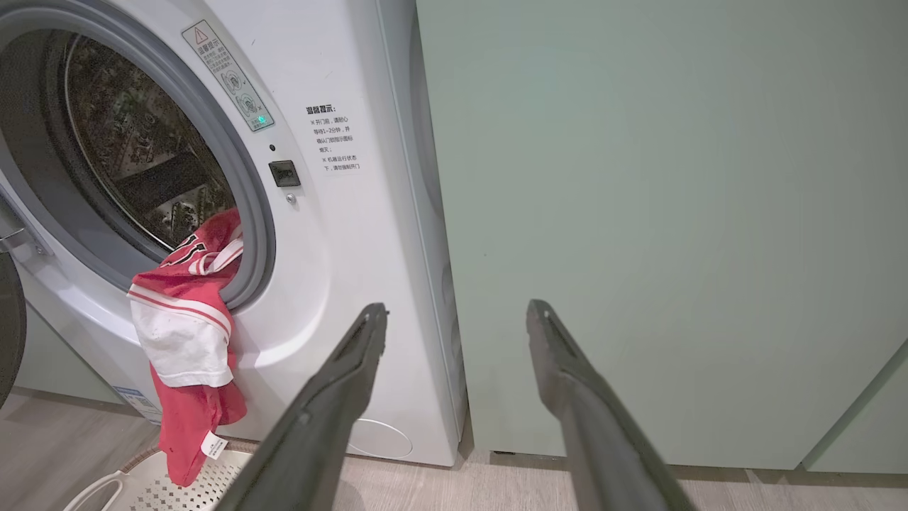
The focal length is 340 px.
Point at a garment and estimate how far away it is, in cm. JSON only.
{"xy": [181, 314], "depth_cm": 39.0}
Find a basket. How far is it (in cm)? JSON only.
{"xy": [146, 490], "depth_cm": 45.9}
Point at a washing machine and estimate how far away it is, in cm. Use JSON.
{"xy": [194, 107], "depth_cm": 27.3}
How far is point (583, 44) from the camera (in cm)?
20.3
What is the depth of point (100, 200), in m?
0.44
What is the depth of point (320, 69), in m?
0.23
